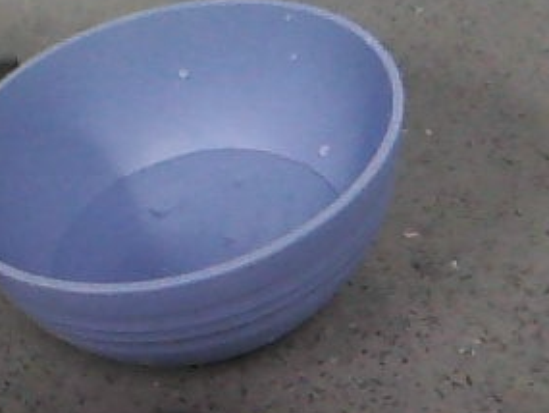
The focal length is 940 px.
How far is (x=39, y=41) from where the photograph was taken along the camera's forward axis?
49.5 centimetres

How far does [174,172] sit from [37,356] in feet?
0.282

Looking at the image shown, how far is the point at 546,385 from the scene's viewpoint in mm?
289

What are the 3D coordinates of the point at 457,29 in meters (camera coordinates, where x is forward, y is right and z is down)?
(0.439, 0.080, -0.078)

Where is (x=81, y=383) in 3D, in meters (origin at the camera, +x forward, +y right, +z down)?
(0.313, -0.065, 0.060)

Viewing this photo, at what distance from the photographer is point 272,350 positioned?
1.025 ft

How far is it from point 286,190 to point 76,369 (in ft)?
0.322

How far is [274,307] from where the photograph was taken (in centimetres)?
26.1

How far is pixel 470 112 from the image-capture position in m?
0.391

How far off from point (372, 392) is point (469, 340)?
0.036 meters

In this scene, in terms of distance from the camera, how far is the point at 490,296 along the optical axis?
0.317 m

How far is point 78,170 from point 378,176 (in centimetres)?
13.1

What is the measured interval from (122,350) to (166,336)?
1.8 cm

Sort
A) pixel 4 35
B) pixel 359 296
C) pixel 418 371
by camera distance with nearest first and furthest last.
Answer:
pixel 418 371, pixel 359 296, pixel 4 35

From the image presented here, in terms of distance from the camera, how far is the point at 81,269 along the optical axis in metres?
0.337

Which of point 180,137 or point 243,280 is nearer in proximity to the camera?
point 243,280

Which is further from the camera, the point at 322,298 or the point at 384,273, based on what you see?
the point at 384,273

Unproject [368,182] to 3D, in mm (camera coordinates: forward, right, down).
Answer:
(256, 25, -6)

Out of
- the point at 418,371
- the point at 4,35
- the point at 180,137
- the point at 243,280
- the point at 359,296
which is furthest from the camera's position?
the point at 4,35

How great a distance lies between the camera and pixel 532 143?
1.219 feet

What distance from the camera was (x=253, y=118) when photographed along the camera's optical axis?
1.140 feet

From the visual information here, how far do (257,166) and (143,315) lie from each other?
0.114 m

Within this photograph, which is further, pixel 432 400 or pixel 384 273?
pixel 384 273
